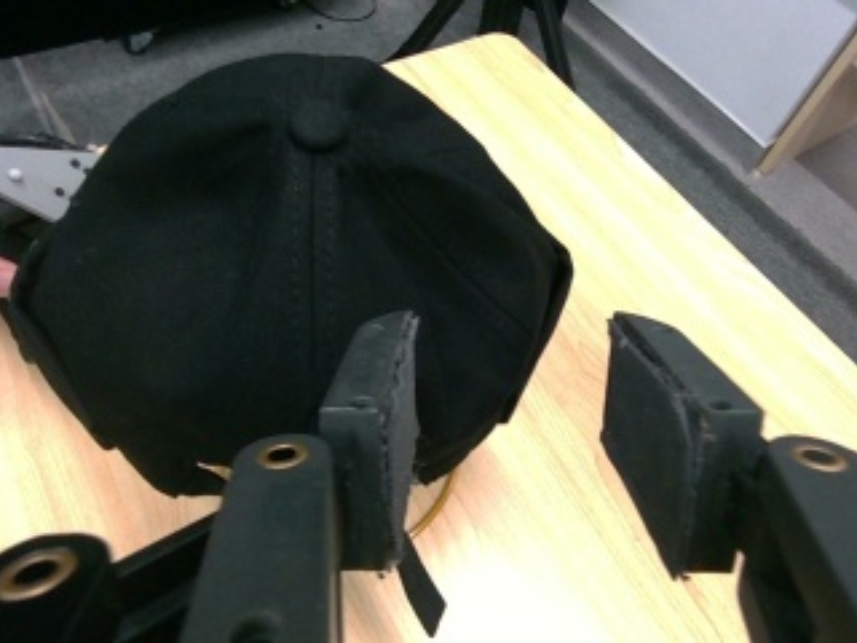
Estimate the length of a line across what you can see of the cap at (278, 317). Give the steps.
Physical size ≈ 17.0 cm
Edges: (145, 478), (447, 116)
Apparent size = sqrt((447 - 145)^2 + (478 - 116)^2) = 471 px
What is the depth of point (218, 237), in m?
0.177
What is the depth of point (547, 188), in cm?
52.6
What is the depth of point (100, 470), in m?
0.353
